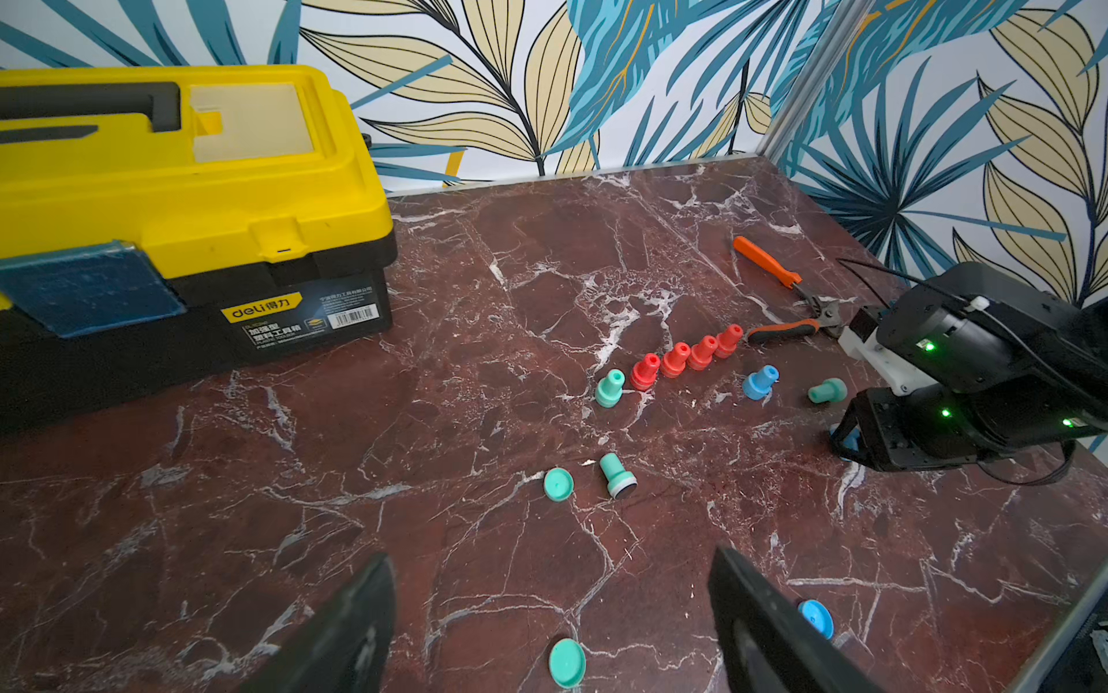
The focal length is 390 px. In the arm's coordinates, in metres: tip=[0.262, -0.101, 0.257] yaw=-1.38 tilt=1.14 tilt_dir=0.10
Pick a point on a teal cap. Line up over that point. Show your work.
Teal cap: at (567, 655)
Spot straight below the gripper: (485, 635)
Error right in the picture ≈ 0.062 m
Error up in the picture ≈ -0.011 m
Picture right, in the arm's axes = (cos(yaw), sin(yaw)) = (cos(-1.38), sin(-1.38)) = (0.190, -0.982)
Picture up, in the arm's axes = (-sin(yaw), cos(yaw)) = (0.982, 0.190)
Move = error right × picture right + error up × picture up = 0.062 × (0.190, -0.982) + (-0.011) × (0.982, 0.190) = (0.001, -0.063) m
Target = tip + move = (0.262, -0.101) + (0.001, -0.063) = (0.263, -0.164) m
Distance to move = √(0.001² + (-0.063)²) = 0.063 m
Already lined up (within 0.02 m)? 0.063 ≥ 0.02, so no
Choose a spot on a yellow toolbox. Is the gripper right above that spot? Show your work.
Yellow toolbox: at (198, 241)
Spot straight below the gripper: (485, 635)
Error right in the picture ≈ -0.209 m
Error up in the picture ≈ 0.180 m
Picture right, in the arm's axes = (cos(yaw), sin(yaw)) = (cos(-1.38), sin(-1.38)) = (0.190, -0.982)
Picture up, in the arm's axes = (-sin(yaw), cos(yaw)) = (0.982, 0.190)
Move = error right × picture right + error up × picture up = -0.209 × (0.190, -0.982) + 0.180 × (0.982, 0.190) = (0.137, 0.239) m
Target = tip + move = (0.262, -0.101) + (0.137, 0.239) = (0.399, 0.138) m
Distance to move = √(0.137² + 0.239²) = 0.275 m
Lined up (within 0.02 m)? 0.275 ≥ 0.02, so no
